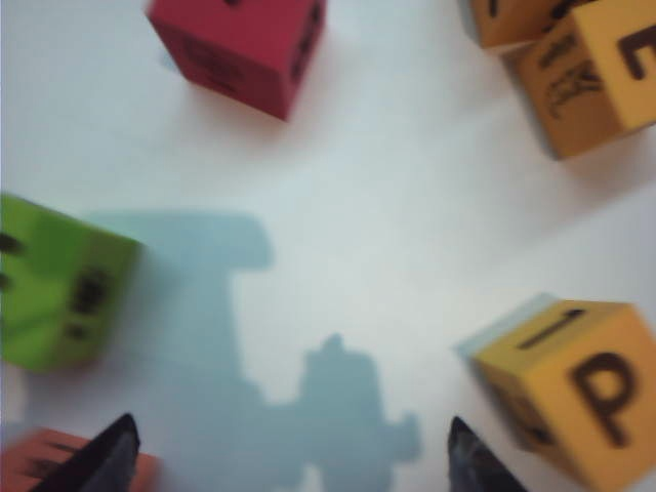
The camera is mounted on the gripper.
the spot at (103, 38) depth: 207 millimetres
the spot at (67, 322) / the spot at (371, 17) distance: 181 millimetres
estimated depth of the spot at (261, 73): 173 millimetres
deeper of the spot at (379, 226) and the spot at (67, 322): the spot at (379, 226)
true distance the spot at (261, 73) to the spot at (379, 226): 82 millimetres
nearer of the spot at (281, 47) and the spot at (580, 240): the spot at (281, 47)
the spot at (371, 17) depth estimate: 217 millimetres
